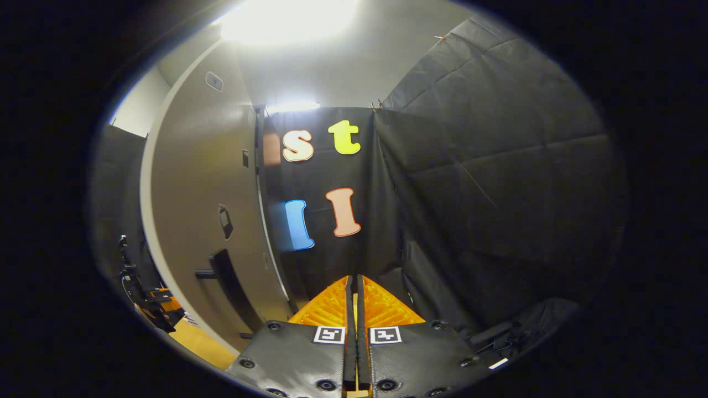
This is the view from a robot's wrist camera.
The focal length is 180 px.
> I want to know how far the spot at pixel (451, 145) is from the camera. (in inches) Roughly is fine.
13 in
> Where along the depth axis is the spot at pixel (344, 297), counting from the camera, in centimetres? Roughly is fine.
10 cm
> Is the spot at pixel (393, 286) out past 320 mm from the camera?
Yep
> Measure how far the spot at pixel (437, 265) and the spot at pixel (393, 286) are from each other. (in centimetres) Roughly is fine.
21 cm
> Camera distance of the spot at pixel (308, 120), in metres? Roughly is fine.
0.59 m
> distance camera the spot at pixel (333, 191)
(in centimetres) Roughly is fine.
60 cm
